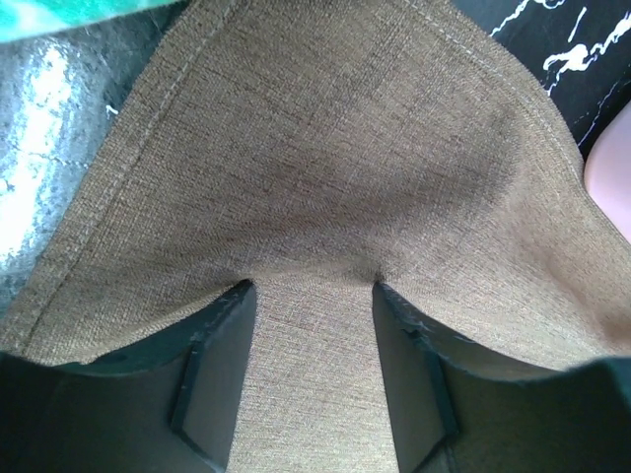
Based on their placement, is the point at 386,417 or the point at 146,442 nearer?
the point at 146,442

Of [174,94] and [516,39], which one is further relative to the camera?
[516,39]

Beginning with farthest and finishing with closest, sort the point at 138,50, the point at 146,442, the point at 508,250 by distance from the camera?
the point at 508,250, the point at 138,50, the point at 146,442

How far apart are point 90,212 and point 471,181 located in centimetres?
15.2

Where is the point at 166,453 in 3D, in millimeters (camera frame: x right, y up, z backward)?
(-28, -40, -72)

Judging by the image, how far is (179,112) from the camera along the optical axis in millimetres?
119

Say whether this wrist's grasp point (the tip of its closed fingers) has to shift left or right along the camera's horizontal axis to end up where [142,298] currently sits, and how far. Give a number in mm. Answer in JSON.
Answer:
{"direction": "left", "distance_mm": 65}

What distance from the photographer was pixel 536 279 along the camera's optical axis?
21.8cm

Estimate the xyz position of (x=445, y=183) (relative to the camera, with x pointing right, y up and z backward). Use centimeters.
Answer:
(5.6, 2.5, -16.8)

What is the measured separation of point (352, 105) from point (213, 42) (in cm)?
5.1

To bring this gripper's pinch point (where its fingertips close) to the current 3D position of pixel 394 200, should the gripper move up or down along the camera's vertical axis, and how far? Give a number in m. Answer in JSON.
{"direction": "up", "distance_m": 0.036}

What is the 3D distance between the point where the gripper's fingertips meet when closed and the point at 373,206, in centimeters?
4.4

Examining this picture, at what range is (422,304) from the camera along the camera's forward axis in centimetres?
19.5

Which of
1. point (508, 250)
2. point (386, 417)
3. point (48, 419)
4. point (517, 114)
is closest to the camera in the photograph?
point (48, 419)

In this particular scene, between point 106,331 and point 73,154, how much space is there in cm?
7.2

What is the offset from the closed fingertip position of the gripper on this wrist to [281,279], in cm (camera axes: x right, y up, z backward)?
(-1.3, 0.3, -1.4)

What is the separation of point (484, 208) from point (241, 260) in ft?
0.373

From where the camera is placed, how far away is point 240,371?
0.452ft

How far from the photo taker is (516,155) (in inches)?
6.78

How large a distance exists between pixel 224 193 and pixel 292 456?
0.536 feet

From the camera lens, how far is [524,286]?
0.707 ft

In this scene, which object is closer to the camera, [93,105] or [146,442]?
[146,442]

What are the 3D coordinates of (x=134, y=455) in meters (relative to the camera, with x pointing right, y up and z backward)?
(-0.030, -0.036, -0.063)

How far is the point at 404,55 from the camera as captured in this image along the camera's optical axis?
5.33 inches

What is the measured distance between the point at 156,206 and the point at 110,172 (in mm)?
18

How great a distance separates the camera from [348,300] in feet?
0.598

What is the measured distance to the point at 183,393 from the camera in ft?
0.257
